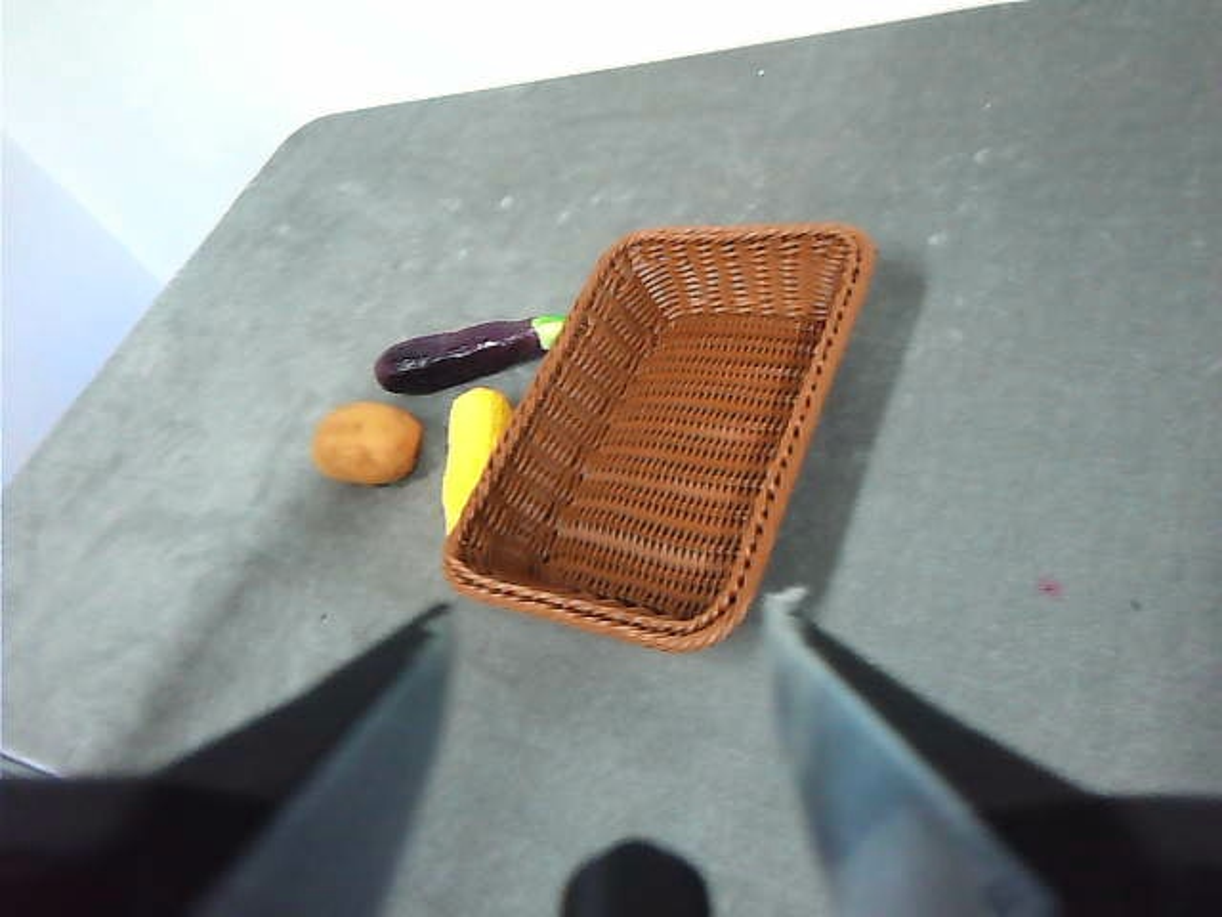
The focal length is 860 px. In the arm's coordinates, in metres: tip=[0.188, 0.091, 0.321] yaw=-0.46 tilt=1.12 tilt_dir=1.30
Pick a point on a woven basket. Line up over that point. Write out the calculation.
Woven basket: pixel (621, 516)
Going straight down, the gripper lands: below the picture
Gap right in the picture ~ -0.110 m
Gap up in the picture ~ 0.251 m
Picture right, in the arm's axes = (cos(yaw), sin(yaw)) = (cos(-0.46), sin(-0.46)) = (0.896, -0.444)
Picture up, in the arm's axes = (-sin(yaw), cos(yaw)) = (0.444, 0.896)
Move = gap right * picture right + gap up * picture up = -0.110 * (0.896, -0.444) + 0.251 * (0.444, 0.896) = (0.013, 0.274) m
New position = tip + move = (0.188, 0.091) + (0.013, 0.274) = (0.201, 0.365) m
Distance to move = sqrt(0.013**2 + 0.274**2) = 0.274 m
Lined up before the move (within 0.02 m)? 0.274 >= 0.02, so no
